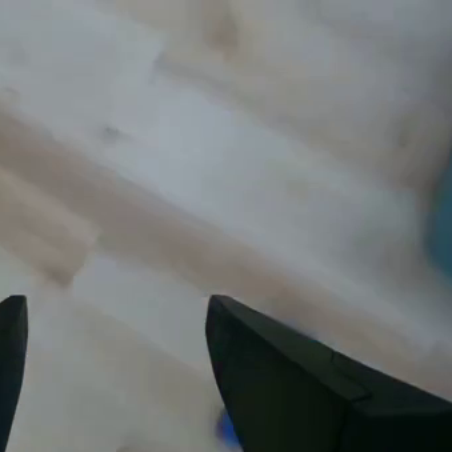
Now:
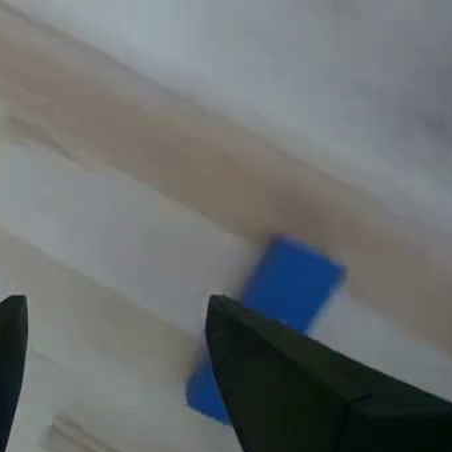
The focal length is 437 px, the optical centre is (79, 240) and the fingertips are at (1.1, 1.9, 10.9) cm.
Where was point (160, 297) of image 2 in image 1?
[195, 357]
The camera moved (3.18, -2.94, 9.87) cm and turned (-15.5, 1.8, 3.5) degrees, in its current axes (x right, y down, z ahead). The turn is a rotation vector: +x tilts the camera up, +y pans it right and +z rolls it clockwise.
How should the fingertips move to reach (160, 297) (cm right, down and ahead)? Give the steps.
Same point in image 1: (195, 357)
Lens distortion: small
Without the rotation = (195, 357) rotated by (15.5, -1.8, -3.5) degrees = (180, 229)
Parallax in y = 229 − 297 = -68 px
Pixels from centre = 229 − 240 = -11 px
Depth = (focal length × move down − pixels from centre × move ahead) ÷ parallax = (437 × (-2.94) − (-11) × 9.87) ÷ (-68) = (-1284.78 − (-108.57)) ÷ (-68) = -1176.21 ÷ (-68) = 17.3 cm
Right of the camera = (x − centre x) × depth ÷ focal length = (160 − 79) × 17.3 ÷ 437 = 3.2 cm
Down from the camera = (y − centre y) × depth ÷ focal length = (297 − 240) × 17.3 ÷ 437 = 2.3 cm
From the fingertips = (right, down, depth) − fingertips = (3.2, 2.3, 17.3) − (1.1, 1.9, 10.9) = (2.1, 0.4, 6.4) cm
Between the fingers? no
